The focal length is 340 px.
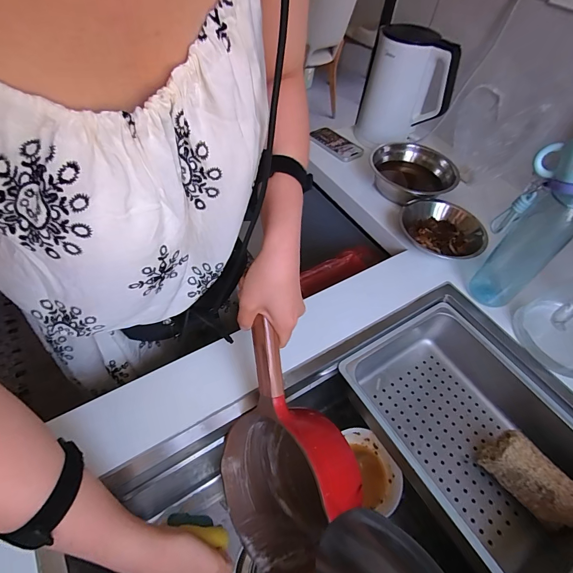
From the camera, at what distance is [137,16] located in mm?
180

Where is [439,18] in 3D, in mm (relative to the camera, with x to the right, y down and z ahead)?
(379, -665, 836)

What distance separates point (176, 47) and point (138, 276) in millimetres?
173

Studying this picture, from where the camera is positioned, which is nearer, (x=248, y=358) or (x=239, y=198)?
(x=239, y=198)

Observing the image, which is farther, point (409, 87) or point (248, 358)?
point (409, 87)

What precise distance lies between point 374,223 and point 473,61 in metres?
0.46

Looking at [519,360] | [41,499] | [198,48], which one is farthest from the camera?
[519,360]

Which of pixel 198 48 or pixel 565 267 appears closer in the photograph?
pixel 198 48

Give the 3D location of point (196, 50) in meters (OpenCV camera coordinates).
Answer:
(-0.057, -0.150, 0.213)

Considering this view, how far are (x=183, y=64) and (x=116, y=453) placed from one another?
1.349 feet

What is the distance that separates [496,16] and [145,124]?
2.908 ft

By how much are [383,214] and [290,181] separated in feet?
1.32

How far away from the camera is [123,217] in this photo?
0.771 feet

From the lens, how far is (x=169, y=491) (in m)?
0.51

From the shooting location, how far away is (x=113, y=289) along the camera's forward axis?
11.70 inches

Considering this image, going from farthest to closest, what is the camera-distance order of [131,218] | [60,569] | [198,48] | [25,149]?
1. [60,569]
2. [131,218]
3. [198,48]
4. [25,149]

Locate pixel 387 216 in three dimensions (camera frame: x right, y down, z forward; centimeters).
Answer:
(21.4, -14.8, 71.4)

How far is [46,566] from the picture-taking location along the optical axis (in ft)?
1.11

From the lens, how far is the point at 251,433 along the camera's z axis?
48.7cm

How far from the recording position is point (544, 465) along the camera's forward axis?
1.559 feet

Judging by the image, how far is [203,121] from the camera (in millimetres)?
245

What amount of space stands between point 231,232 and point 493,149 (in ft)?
2.45

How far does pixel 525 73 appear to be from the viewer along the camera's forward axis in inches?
28.51
